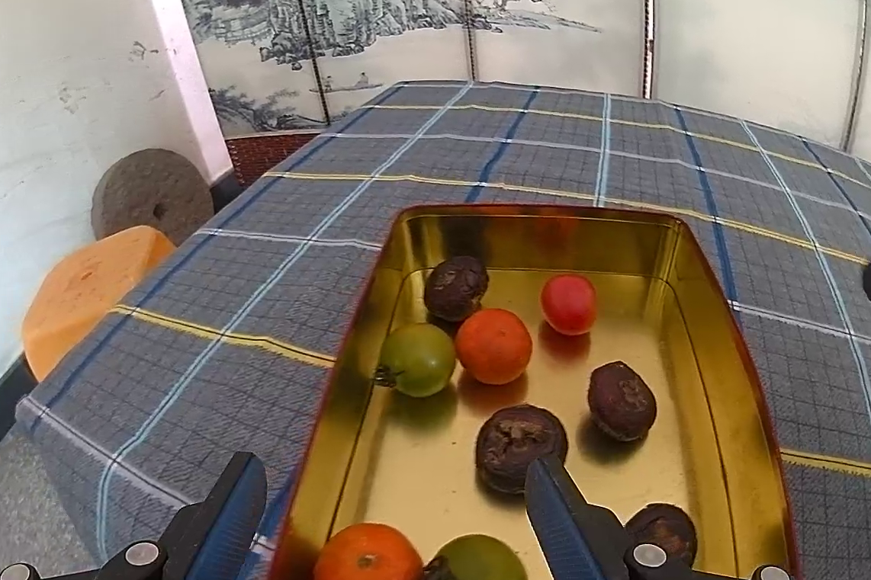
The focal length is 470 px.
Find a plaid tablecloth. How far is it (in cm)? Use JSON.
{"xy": [239, 370], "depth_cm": 26.4}
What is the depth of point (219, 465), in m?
0.221
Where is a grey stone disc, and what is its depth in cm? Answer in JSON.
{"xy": [152, 194], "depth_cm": 139.2}
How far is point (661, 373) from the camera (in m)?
0.219
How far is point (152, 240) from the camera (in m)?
0.780
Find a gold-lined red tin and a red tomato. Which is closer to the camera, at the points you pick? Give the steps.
Gold-lined red tin: pixel (734, 354), depth ≈ 17.1 cm
Red tomato: pixel (567, 305), depth ≈ 23.2 cm
Comparison: 17.1 < 23.2
Closer: gold-lined red tin
